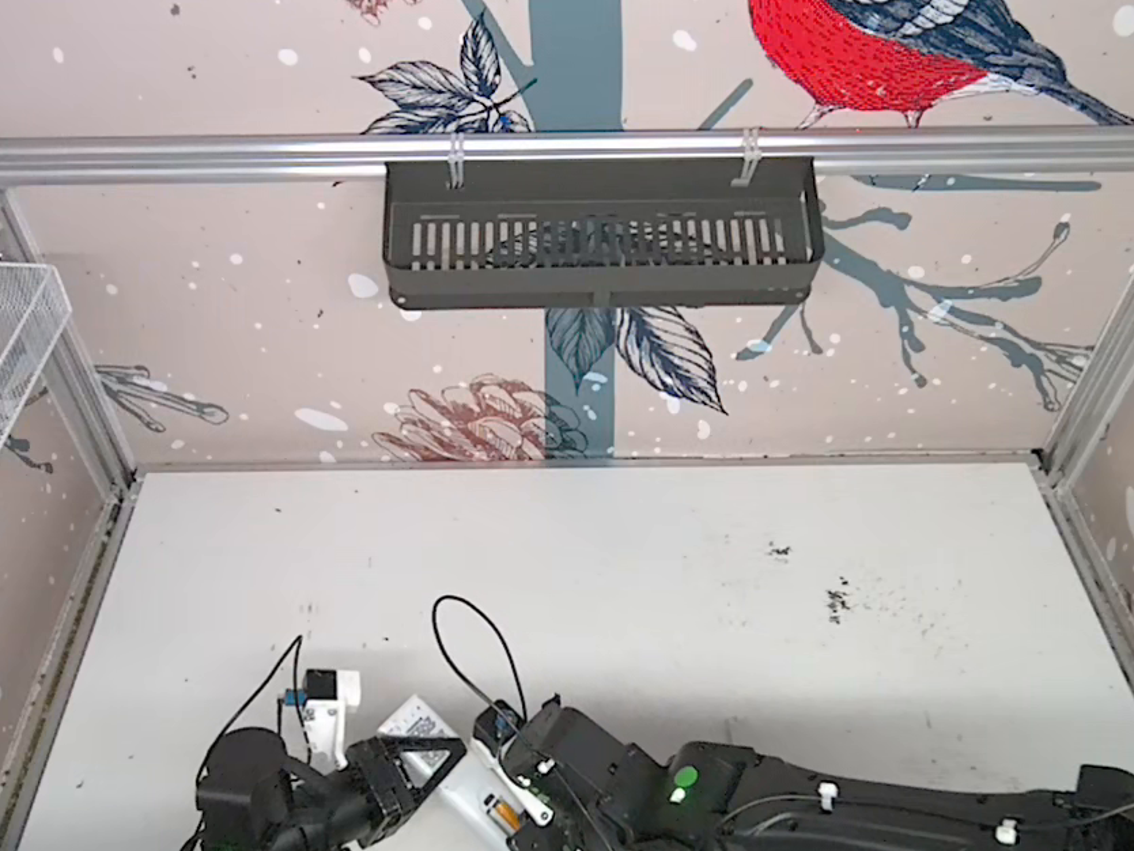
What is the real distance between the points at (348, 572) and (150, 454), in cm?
34.2
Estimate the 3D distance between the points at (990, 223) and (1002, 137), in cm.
10.7
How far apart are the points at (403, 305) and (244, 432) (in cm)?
41.5
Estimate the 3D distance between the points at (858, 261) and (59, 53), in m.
0.827
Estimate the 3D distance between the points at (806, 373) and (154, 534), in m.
0.823
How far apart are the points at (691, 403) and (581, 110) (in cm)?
39.8
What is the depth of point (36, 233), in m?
1.056
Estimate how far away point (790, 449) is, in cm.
127.2
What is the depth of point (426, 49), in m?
0.922
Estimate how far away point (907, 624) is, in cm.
108.6
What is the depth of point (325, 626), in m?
1.102
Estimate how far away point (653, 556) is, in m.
1.159
